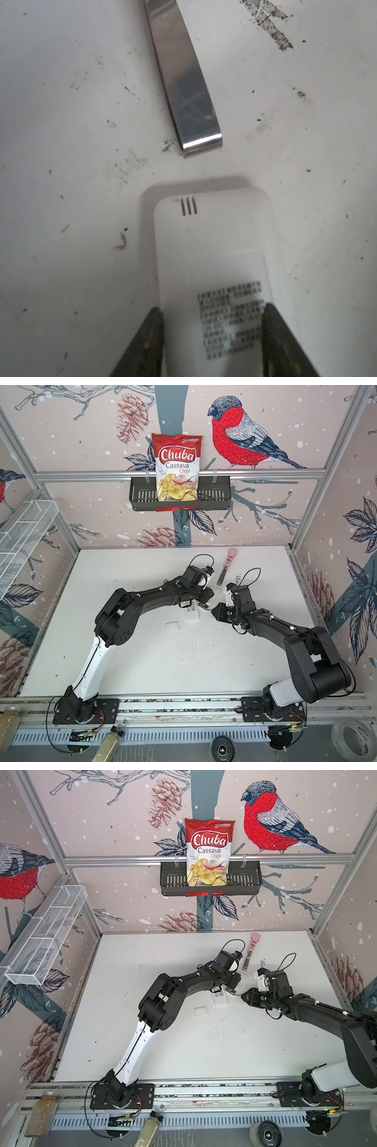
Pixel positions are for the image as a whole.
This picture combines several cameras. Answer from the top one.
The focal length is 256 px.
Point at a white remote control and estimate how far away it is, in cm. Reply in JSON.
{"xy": [212, 248], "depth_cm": 10.2}
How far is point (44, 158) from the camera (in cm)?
11.7
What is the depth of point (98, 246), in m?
0.111
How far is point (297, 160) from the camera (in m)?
0.138
